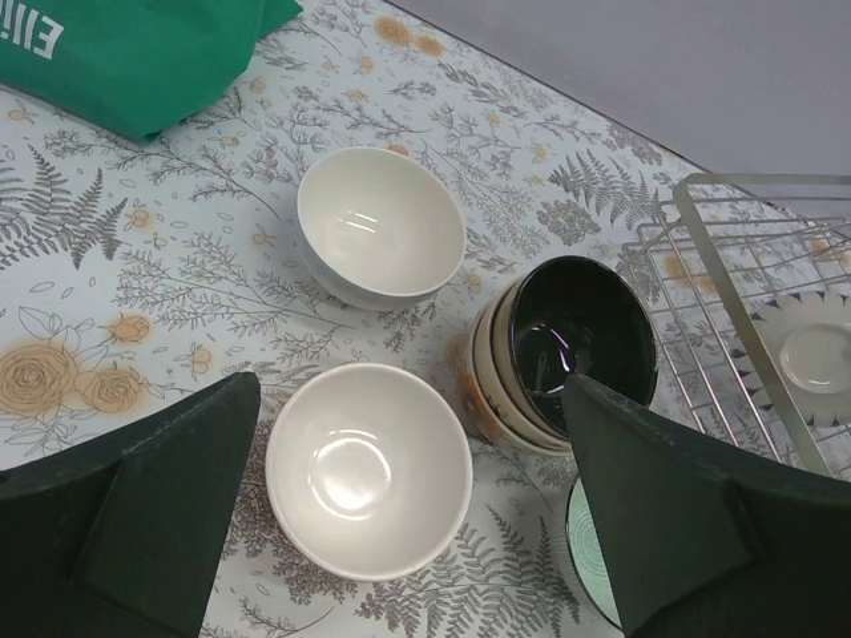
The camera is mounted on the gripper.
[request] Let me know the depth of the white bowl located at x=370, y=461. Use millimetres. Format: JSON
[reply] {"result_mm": 328}
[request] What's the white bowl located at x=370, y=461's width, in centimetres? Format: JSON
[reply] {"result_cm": 11.5}
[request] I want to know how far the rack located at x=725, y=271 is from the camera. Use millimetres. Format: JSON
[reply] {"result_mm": 380}
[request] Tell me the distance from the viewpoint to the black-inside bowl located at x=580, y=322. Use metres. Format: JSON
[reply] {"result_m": 0.348}
